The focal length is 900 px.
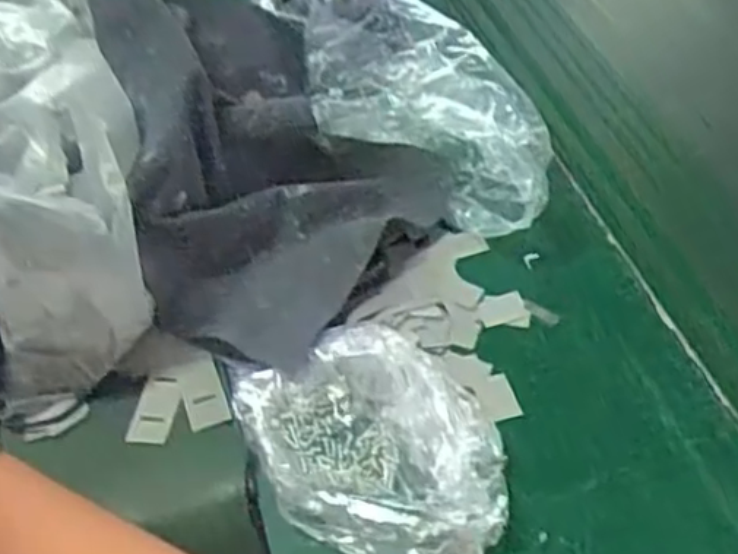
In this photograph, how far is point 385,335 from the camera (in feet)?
1.825

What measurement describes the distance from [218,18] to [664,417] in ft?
1.591

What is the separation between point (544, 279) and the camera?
631 millimetres

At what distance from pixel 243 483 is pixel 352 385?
8.9 cm

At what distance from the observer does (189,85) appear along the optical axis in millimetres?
633

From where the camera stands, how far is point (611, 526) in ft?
1.684

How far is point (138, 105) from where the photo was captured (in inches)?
24.47

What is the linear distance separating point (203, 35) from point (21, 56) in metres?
0.172

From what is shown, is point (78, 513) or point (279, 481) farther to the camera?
point (279, 481)

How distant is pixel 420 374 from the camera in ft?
1.771

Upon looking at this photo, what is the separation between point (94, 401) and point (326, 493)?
165 mm

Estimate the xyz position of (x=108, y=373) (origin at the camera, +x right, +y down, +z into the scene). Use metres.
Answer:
(-0.165, 0.061, 0.568)

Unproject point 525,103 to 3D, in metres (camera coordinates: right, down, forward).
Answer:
(0.118, -0.131, 0.684)

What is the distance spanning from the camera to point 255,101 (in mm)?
677

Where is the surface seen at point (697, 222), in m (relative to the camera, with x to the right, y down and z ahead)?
(0.283, -0.046, 0.785)

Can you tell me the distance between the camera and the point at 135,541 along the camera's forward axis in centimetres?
44.9

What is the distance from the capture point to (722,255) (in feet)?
2.549

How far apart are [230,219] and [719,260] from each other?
16.63 inches

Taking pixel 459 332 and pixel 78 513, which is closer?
pixel 78 513

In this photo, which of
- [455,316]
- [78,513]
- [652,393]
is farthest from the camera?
[455,316]

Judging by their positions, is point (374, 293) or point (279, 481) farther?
point (374, 293)

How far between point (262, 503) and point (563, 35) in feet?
2.211

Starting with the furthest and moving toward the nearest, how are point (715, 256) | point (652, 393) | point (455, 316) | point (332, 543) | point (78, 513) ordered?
point (715, 256), point (455, 316), point (652, 393), point (332, 543), point (78, 513)
